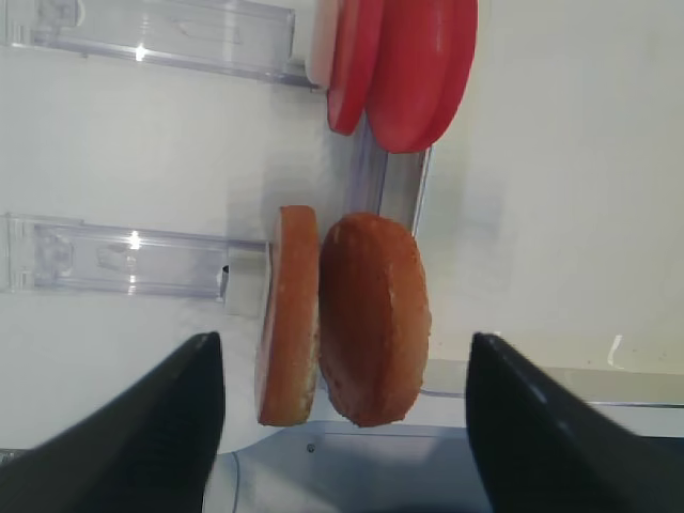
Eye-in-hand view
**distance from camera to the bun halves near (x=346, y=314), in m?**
I'd say 0.236 m.

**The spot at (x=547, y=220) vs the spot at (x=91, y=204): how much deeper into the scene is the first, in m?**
Depth difference is 0.040 m.

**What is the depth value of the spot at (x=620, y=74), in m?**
About 0.284 m.

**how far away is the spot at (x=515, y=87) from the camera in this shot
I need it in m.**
It's roughly 0.278 m from the lens.

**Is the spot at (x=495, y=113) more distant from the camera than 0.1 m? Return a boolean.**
True

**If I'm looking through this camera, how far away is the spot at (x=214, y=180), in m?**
Roughly 0.266 m.

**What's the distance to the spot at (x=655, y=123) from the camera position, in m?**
Roughly 0.294 m from the viewpoint.

